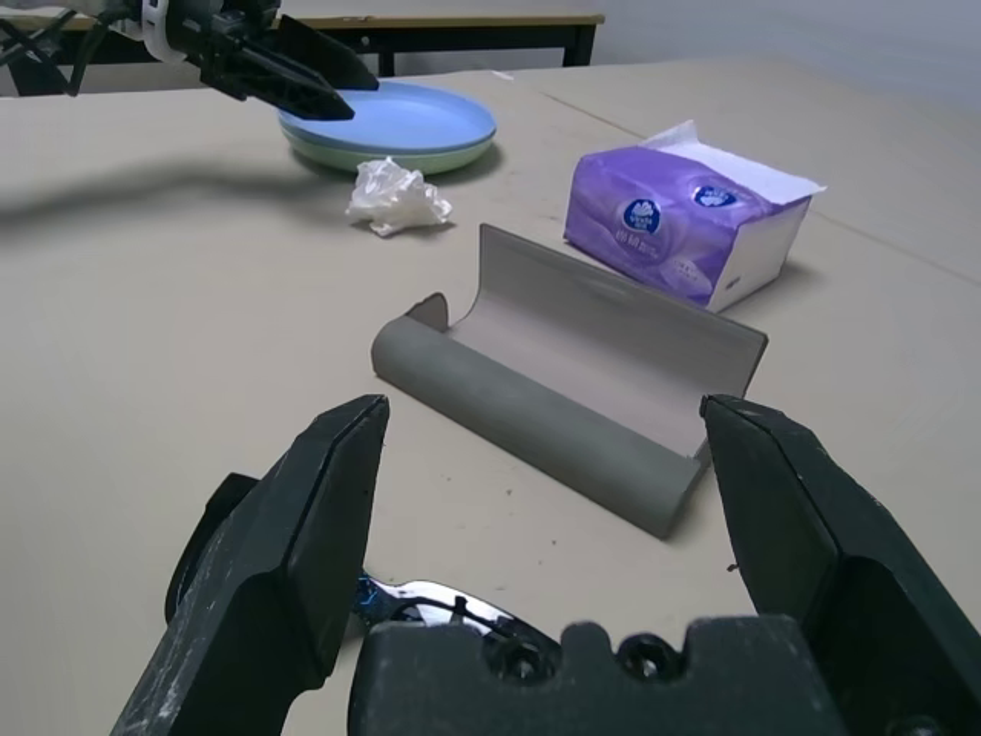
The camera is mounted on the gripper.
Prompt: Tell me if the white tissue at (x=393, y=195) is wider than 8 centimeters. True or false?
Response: False.

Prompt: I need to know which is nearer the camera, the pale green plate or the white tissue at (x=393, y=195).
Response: The white tissue.

